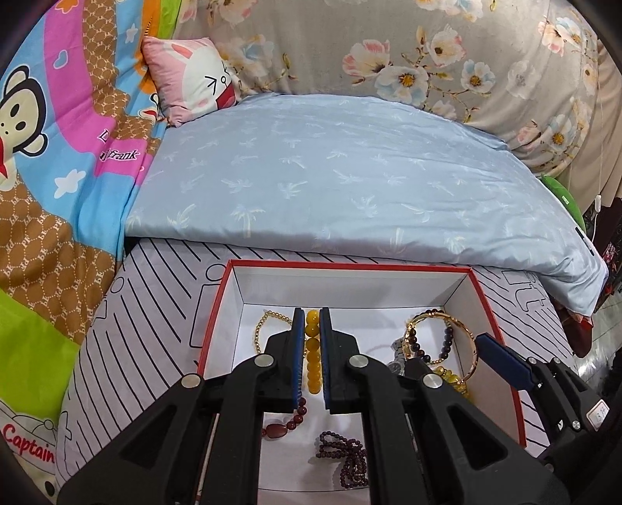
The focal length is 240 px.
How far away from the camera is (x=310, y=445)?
0.462ft

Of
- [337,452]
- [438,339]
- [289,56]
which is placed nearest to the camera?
[337,452]

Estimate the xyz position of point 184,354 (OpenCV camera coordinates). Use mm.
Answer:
(-119, 96, 186)

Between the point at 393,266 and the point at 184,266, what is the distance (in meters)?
0.232

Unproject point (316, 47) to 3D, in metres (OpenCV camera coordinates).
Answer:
(0.019, -0.763, 0.646)

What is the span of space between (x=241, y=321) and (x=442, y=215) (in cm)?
30.2

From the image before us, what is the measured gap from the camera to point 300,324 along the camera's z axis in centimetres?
10.3

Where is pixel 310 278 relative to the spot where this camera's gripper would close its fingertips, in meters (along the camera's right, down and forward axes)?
(0.000, -0.012, 0.073)

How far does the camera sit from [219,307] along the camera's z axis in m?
0.164

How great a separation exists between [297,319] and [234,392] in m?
0.050

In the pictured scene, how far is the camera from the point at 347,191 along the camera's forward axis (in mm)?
331

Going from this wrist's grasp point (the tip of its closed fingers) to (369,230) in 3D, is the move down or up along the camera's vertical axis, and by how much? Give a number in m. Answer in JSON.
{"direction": "up", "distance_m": 0.060}

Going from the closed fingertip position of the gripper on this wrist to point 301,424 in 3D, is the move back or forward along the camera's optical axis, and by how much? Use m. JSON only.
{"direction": "forward", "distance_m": 0.023}

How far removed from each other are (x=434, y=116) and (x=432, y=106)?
0.055 metres

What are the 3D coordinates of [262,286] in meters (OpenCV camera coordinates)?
(-0.043, 0.030, 0.210)

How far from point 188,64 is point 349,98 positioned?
23.88 inches

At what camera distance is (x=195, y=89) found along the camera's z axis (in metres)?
0.552

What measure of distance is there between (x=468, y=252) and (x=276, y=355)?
0.290 m

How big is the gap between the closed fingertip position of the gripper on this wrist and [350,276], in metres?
0.080

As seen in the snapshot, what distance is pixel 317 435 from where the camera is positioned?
147mm

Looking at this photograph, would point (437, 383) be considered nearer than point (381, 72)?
Yes

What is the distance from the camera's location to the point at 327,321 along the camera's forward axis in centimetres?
10.5

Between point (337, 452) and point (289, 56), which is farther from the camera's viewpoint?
point (289, 56)

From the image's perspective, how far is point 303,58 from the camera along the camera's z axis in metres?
0.688

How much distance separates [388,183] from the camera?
1.187 feet

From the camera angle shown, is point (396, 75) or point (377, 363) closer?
point (377, 363)

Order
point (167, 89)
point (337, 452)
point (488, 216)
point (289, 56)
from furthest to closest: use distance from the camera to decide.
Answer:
1. point (289, 56)
2. point (167, 89)
3. point (488, 216)
4. point (337, 452)
